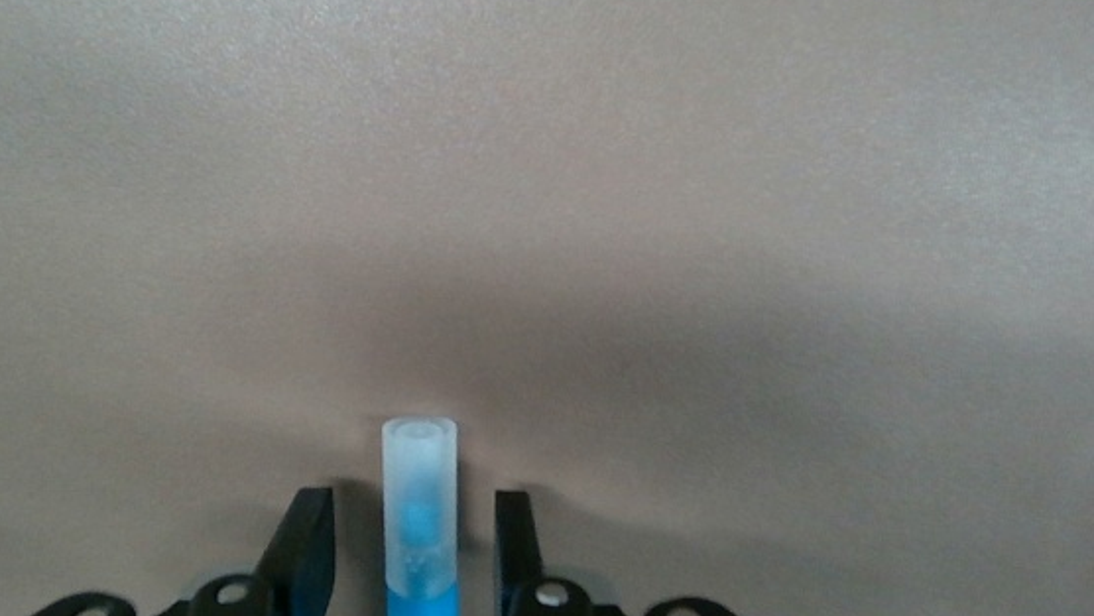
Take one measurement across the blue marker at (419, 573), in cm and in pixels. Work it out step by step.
True size: about 1.5 cm
Opposite edges: (386, 574), (455, 573)
Apparent size = sqrt((455 - 386)^2 + (574 - 573)^2) = 69 px
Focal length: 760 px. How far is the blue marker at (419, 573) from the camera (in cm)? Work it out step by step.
Distance from the camera = focal length * true size / apparent size = 760 * 1.5 / 69 = 16.5 cm
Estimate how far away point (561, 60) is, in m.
0.153
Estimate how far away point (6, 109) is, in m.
0.157
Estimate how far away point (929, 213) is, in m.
0.155
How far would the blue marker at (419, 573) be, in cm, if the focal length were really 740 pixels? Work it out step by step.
Distance from the camera = focal length * true size / apparent size = 740 * 1.5 / 69 = 16.1 cm
